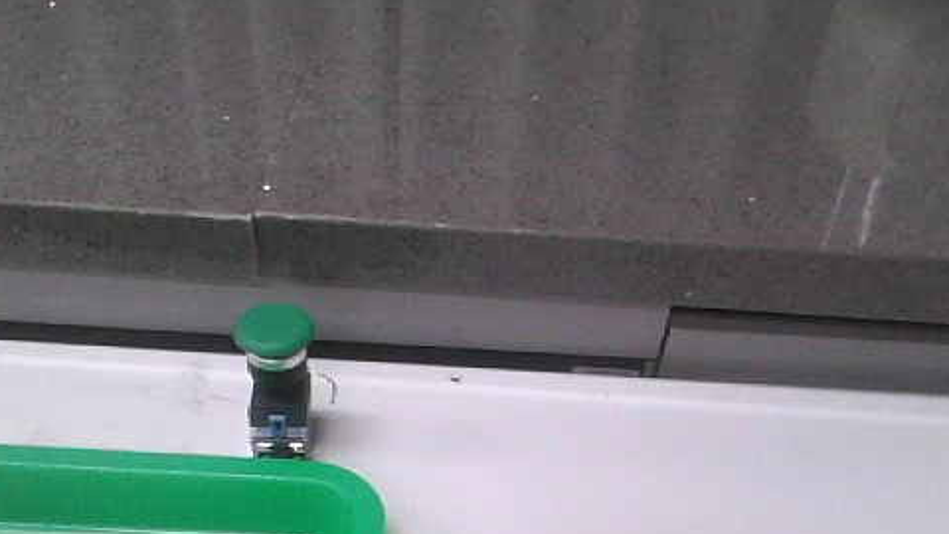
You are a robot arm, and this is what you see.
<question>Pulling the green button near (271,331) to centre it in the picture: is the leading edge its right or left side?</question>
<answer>right</answer>
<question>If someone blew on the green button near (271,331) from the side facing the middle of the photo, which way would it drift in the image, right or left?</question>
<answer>left</answer>
